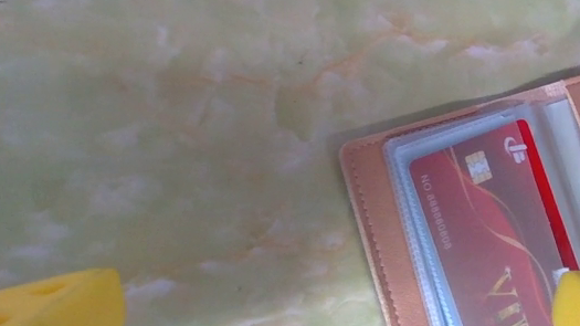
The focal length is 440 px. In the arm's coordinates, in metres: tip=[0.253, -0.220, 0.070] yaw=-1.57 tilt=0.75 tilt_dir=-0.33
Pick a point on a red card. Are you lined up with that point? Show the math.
Red card: at (487, 274)
Where the gripper would land if lowered straight down: (290, 245)
Gap right in the picture ≈ 0.073 m
Gap up in the picture ≈ -0.011 m
Picture right, in the arm's axes = (cos(yaw), sin(yaw)) = (cos(-1.57), sin(-1.57)) = (0.001, -1.000)
Picture up, in the arm's axes = (-sin(yaw), cos(yaw)) = (1.000, 0.001)
Move = gap right × picture right + gap up × picture up = 0.073 × (0.001, -1.000) + (-0.011) × (1.000, 0.001) = (-0.011, -0.073) m
New position = tip + move = (0.253, -0.220) + (-0.011, -0.073) = (0.242, -0.293) m
Length of the move = √((-0.011)² + (-0.073)²) = 0.074 m
Lined up (within 0.02 m)? 0.074 ≥ 0.02, so no
